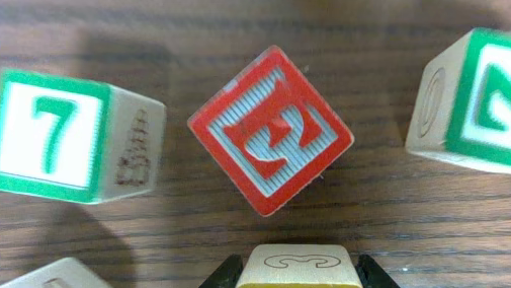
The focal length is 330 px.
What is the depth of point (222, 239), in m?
0.110
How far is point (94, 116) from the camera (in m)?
0.080
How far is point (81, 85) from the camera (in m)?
0.080
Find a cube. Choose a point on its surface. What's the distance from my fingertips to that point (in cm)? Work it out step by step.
Where the fingertips would meet: at (291, 275), depth ≈ 9.5 cm
Cube: at (75, 142), depth ≈ 8.0 cm
Ahead = object depth - fingertip depth = 8.0 - 9.5 = -1.5 cm
Right of the fingertips ≈ -5.3 cm
Down from the fingertips ≈ -3.8 cm
Total distance = sqrt(ahead^2 + right^2 + down^2) = sqrt((-1.5)^2 + (-5.3)^2 + (-3.8)^2) = 6.7 cm
